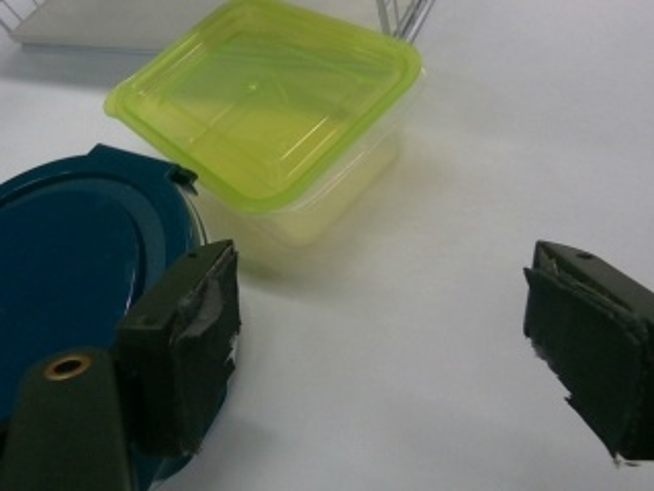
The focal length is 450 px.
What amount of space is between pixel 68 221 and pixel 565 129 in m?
0.234

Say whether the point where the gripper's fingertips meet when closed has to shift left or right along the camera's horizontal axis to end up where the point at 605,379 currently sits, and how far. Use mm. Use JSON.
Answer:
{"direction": "right", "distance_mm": 33}

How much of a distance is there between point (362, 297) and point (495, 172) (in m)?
0.090

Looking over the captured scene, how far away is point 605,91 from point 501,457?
18.7 centimetres

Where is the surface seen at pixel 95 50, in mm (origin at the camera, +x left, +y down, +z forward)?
(204, -172, 397)

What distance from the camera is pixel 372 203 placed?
22.6 centimetres

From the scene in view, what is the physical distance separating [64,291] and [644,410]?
18.5 centimetres

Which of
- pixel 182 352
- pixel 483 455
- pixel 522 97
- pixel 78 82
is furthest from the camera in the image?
pixel 78 82

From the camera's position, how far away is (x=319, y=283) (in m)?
0.212

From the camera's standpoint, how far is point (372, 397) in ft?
0.585

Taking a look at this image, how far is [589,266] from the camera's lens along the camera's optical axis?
0.082 meters

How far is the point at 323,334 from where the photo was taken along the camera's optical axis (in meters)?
0.199

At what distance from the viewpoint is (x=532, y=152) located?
215mm

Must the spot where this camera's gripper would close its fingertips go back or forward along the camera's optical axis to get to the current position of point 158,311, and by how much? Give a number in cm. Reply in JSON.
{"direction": "back", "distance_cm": 3.9}

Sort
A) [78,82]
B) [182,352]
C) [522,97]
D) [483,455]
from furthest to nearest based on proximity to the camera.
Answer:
[78,82]
[522,97]
[483,455]
[182,352]

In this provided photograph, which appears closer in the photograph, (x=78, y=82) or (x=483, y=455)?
(x=483, y=455)

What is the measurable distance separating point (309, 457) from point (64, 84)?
14.53 inches

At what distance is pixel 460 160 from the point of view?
225mm

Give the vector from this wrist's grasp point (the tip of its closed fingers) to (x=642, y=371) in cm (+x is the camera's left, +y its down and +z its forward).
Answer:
(-3.4, 1.2, -4.8)

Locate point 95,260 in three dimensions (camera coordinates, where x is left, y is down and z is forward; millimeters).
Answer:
(90, 6, 177)

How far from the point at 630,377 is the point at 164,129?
0.240 meters

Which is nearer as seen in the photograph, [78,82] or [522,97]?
[522,97]

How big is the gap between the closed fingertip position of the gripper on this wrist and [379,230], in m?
0.107

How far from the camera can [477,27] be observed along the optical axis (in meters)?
0.272

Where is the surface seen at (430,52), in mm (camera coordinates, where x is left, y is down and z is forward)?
(-64, -120, 273)

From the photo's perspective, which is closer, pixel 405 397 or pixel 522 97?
pixel 405 397

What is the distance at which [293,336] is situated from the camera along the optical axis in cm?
20.2
